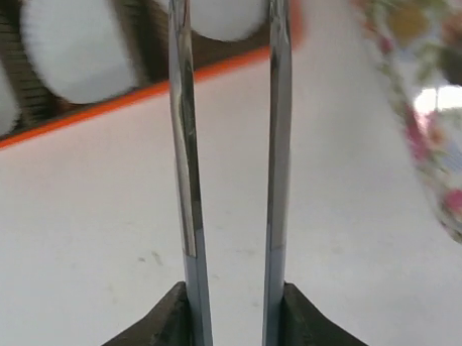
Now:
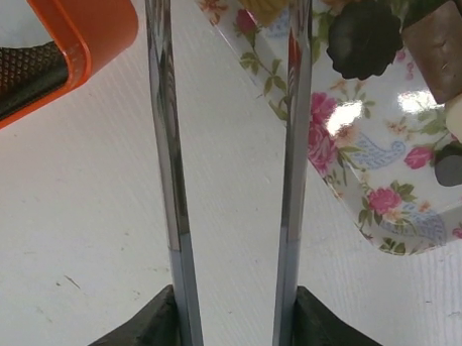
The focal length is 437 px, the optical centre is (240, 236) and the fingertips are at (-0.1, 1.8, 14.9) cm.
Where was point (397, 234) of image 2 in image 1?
out of view
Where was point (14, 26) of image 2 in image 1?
[229, 20]
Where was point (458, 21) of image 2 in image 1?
out of view
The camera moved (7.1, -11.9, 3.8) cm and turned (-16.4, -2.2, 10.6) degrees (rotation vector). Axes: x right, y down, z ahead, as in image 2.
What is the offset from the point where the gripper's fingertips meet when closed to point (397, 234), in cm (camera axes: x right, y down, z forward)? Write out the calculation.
Same point in image 1: out of view, so can't triangulate
Depth ≈ 24.6 cm
Right of the camera = (x − centre x) × depth / focal length = (397 − 240) × 24.6 / 437 = 8.8 cm
Down from the camera = (y − centre y) × depth / focal length = (234 − 236) × 24.6 / 437 = -0.1 cm
Offset = (right, down, depth) − fingertips = (8.8, -0.1, 24.6) − (-0.1, 1.8, 14.9) = (8.9, -1.9, 9.7) cm
Would closing now pinch that exact spot? no
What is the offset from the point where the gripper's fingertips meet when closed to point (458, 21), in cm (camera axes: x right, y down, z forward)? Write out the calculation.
Same point in image 1: out of view, so can't triangulate
Depth ≈ 16.2 cm
Right of the camera = (x − centre x) × depth / focal length = (458 − 240) × 16.2 / 437 = 8.1 cm
Down from the camera = (y − centre y) × depth / focal length = (21 − 236) × 16.2 / 437 = -8.0 cm
Offset = (right, down, depth) − fingertips = (8.1, -8.0, 16.2) − (-0.1, 1.8, 14.9) = (8.2, -9.8, 1.3) cm
Would closing now pinch that exact spot? no
